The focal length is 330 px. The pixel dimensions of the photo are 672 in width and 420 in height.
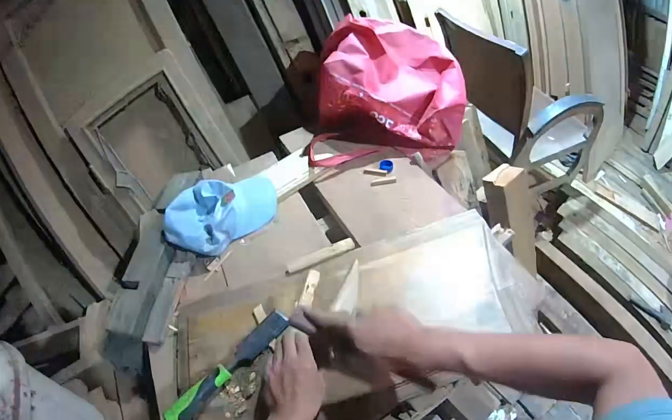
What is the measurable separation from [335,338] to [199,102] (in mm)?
712

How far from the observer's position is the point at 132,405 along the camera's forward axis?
536mm

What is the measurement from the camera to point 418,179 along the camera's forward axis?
716 millimetres

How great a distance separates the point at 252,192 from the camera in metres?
0.73

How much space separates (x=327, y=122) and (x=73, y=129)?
69.7 centimetres

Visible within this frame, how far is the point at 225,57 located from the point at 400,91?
1.985 feet

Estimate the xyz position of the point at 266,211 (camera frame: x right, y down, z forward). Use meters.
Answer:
(-0.150, 0.002, 0.709)

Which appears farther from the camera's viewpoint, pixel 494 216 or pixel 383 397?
pixel 494 216

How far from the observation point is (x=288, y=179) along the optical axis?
29.29 inches

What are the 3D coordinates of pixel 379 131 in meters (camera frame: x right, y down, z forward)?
(0.108, -0.193, 0.802)

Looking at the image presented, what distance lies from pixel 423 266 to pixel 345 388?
22.4 cm

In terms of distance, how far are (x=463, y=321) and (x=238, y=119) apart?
91.1cm

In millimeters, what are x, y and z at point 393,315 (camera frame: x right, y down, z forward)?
(68, 122, 373)

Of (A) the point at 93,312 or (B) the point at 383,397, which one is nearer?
(B) the point at 383,397

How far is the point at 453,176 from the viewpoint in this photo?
820 millimetres

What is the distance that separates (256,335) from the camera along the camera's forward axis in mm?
486

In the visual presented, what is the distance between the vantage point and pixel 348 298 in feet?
1.59

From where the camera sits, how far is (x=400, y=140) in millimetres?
794

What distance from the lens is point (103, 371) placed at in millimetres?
559

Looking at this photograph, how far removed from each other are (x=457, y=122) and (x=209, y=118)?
636 mm
